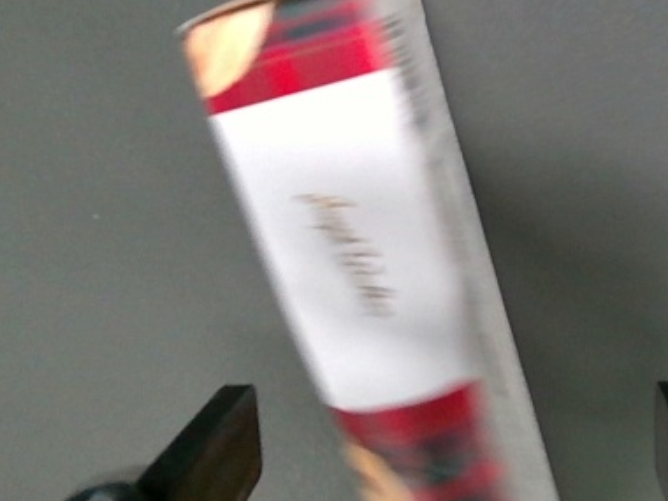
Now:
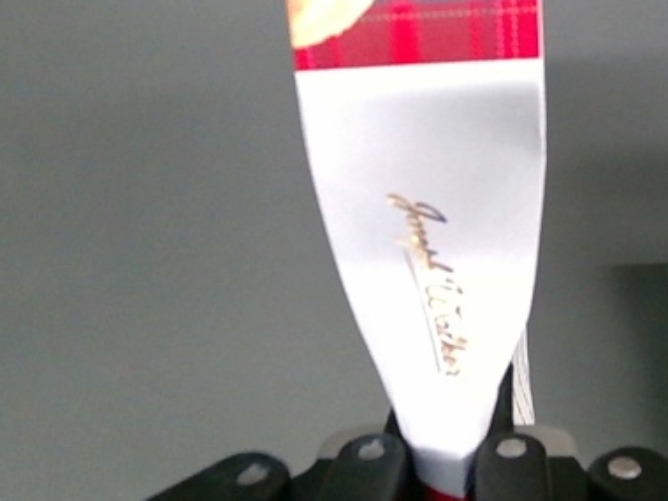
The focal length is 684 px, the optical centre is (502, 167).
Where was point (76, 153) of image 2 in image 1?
out of view
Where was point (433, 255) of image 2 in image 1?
moved
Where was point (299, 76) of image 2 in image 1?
moved
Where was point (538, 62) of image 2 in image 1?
moved
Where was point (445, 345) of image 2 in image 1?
moved
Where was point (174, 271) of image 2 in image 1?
out of view
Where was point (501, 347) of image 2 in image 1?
moved
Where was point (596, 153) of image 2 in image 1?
out of view
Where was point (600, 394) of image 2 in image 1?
out of view
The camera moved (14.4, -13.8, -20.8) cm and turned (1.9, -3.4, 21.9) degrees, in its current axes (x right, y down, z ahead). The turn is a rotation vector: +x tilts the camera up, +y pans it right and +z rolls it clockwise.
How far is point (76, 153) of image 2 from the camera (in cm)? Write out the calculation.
Match in image 1: out of view, so can't triangulate
Estimated depth ≈ 37.4 cm
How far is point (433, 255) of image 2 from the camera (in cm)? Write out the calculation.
Match in image 1: it moved, so can't triangulate
Estimated depth ≈ 12.2 cm
